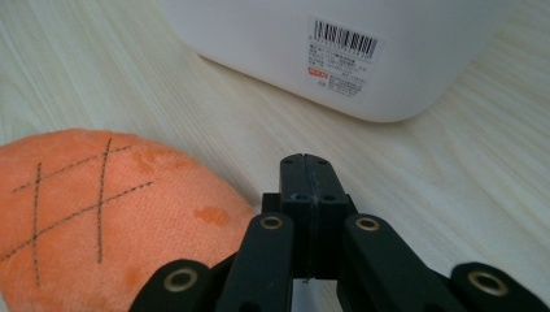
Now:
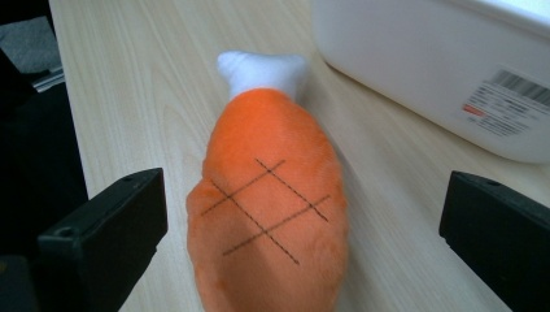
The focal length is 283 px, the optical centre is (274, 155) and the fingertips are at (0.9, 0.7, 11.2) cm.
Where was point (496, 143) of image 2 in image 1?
[352, 106]
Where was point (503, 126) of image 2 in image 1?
[347, 85]
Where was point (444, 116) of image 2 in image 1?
[300, 85]
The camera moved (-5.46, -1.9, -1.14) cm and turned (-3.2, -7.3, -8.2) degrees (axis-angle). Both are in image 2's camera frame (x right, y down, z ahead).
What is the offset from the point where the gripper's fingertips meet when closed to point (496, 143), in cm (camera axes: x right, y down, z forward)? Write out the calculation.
Match in image 1: (352, 106)
Lens distortion: small
With the camera's turn undone = (352, 106) rotated by (3.2, 7.3, 8.2) degrees = (401, 102)
Shift in x = 401 − 496 = -95 px
Pixels from centre = 401 − 274 = 127 px
Depth = (focal length × move right − pixels from centre × move ahead) / shift = (283 × (-5.46) − 127 × (-1.14)) / (-95) = (-1545.18 − (-144.78)) / (-95) = -1400.4 / (-95) = 14.7 cm
Right of the camera = (x − centre x) × depth / focal length = (496 − 274) × 14.7 / 283 = 11.5 cm
Down from the camera = (y − centre y) × depth / focal length = (143 − 155) × 14.7 / 283 = -0.6 cm
From the fingertips = (right, down, depth) − fingertips = (11.5, -0.6, 14.7) − (0.9, 0.7, 11.2) = (10.6, -1.3, 3.5) cm
Is that point where the fingertips would close? no
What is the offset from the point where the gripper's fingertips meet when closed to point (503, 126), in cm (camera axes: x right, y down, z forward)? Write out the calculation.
Match in image 1: (347, 85)
Lens distortion: small
With the camera's turn undone = (347, 85) rotated by (3.2, 7.3, 8.2) degrees = (399, 79)
Shift in x = 399 − 503 = -104 px
Pixels from centre = 399 − 274 = 125 px
Depth = (focal length × move right − pixels from centre × move ahead) / shift = (283 × (-5.46) − 125 × (-1.14)) / (-104) = (-1545.18 − (-142.5)) / (-104) = -1402.68 / (-104) = 13.5 cm
Right of the camera ≈ 11.1 cm
Down from the camera ≈ -1.4 cm
From the fingertips = (right, down, depth) − fingertips = (11.1, -1.4, 13.5) − (0.9, 0.7, 11.2) = (10.2, -2.1, 2.3) cm
Is that point where the fingertips would close? no
